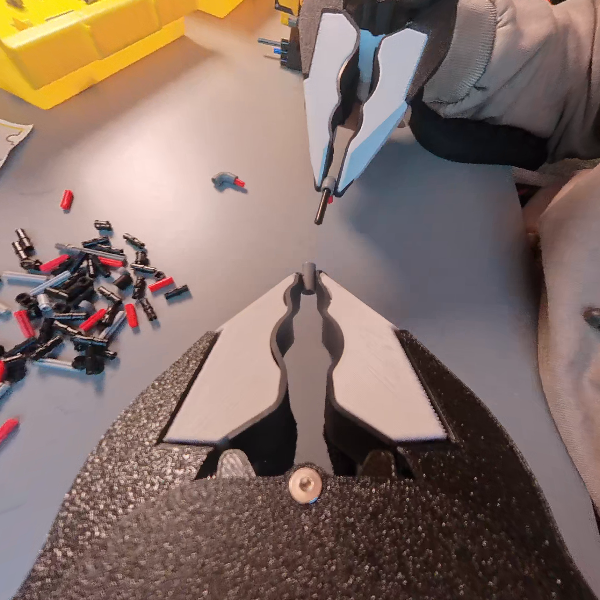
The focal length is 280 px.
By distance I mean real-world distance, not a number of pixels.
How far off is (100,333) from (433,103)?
0.358m

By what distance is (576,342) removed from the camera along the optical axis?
17.8 centimetres

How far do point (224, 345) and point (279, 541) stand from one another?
5.7 cm

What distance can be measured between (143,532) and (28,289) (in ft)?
0.675

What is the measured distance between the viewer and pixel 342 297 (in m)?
0.115

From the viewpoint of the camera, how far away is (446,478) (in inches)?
2.14

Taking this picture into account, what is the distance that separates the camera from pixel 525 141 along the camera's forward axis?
1.003ft

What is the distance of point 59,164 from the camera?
0.764 ft

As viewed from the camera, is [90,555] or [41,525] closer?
[90,555]

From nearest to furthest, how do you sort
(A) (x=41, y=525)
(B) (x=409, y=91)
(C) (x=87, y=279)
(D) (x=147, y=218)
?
(A) (x=41, y=525), (B) (x=409, y=91), (C) (x=87, y=279), (D) (x=147, y=218)

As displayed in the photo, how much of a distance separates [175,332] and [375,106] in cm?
18.6

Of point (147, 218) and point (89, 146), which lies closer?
point (147, 218)

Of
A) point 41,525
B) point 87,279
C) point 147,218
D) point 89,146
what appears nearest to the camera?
point 41,525

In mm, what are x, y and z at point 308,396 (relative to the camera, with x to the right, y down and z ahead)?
(6, 62, 176)

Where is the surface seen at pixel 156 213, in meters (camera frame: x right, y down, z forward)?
(-0.109, -0.066, 0.224)

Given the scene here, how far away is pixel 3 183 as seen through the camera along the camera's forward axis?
21.9 centimetres

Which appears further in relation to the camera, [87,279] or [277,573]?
[87,279]

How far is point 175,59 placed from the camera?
314 millimetres

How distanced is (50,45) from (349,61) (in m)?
0.221

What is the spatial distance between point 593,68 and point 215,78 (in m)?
0.371

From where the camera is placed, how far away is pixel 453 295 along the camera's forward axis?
0.224 m

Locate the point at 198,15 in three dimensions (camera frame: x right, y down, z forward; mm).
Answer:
(-122, -344, 360)

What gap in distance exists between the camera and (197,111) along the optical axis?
0.283 m
